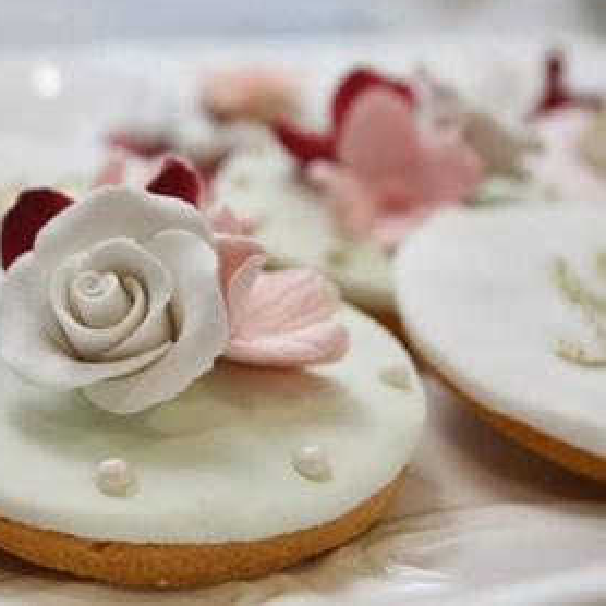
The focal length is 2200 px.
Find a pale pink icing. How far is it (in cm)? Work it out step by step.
Location: (393, 168)
Endpoints: (321, 188), (471, 149)
Size in pixels = √((471 - 321)² + (188 - 149)²) = 155 px
Actual size ≈ 2.4 cm
Distance = focal length × actual size / size in pixels = 2200 × 2.4 / 155 = 34.1 cm
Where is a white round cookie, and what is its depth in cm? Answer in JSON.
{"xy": [155, 450], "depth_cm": 26.6}
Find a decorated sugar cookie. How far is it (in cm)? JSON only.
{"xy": [147, 393], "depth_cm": 26.3}
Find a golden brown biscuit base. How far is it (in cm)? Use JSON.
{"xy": [149, 554], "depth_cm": 25.7}
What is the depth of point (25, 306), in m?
0.27
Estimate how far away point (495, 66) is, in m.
0.44
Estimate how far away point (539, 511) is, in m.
0.29
